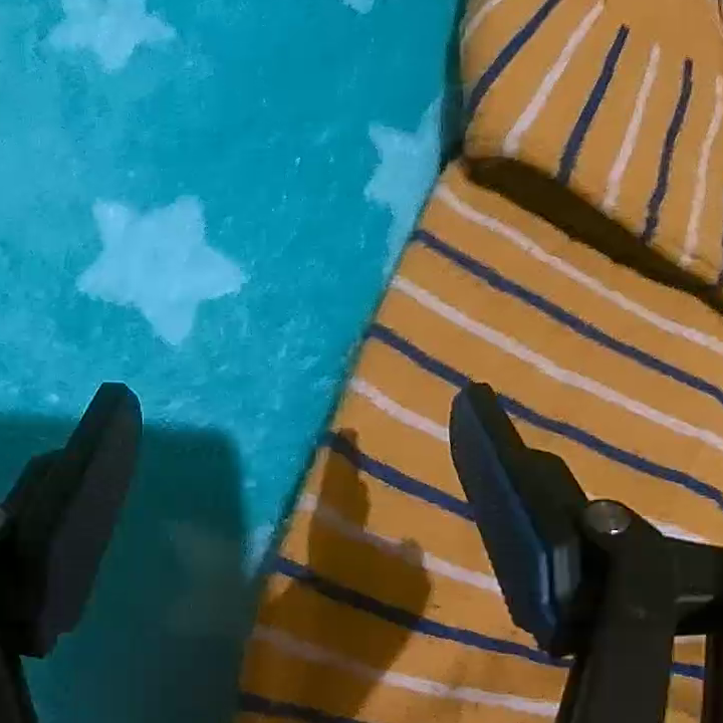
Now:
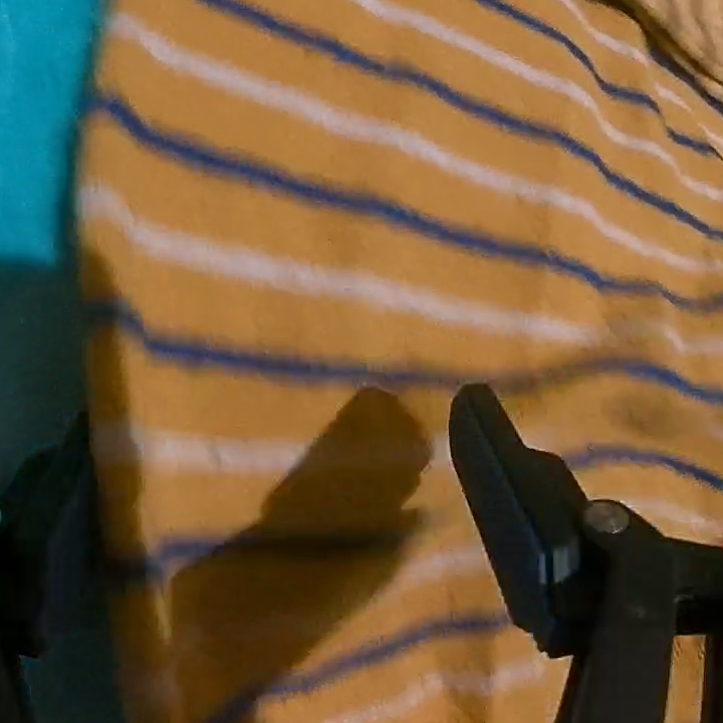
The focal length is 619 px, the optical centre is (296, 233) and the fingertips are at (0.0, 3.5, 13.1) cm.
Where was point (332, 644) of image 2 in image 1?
out of view
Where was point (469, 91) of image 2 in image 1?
[615, 440]
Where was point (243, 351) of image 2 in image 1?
[387, 612]
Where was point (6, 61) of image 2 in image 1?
[279, 385]
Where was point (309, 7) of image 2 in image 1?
[500, 370]
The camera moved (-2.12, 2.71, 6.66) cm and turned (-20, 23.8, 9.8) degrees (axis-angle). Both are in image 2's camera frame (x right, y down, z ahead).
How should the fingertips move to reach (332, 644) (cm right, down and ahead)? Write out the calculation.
In image 1: out of view, so can't triangulate
Estimated depth ≈ 12.3 cm
Right of the camera ≈ 0.8 cm
Down from the camera ≈ 9.7 cm
From the fingertips = (right, down, depth) - fingertips = (0.8, 9.7, 12.3) - (0.0, 3.5, 13.1) = (0.8, 6.2, -0.8) cm
Would the fingertips close on that exact spot? no
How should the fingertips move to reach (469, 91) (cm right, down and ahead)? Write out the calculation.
In image 1: (615, 440)
Lens distortion: too large to triangulate
Estimated depth ≈ 17.2 cm
Right of the camera ≈ 5.0 cm
Down from the camera ≈ -4.1 cm
From the fingertips = (right, down, depth) - fingertips = (5.0, -4.1, 17.2) - (0.0, 3.5, 13.1) = (5.0, -7.6, 4.1) cm
Would the fingertips close on that exact spot? no
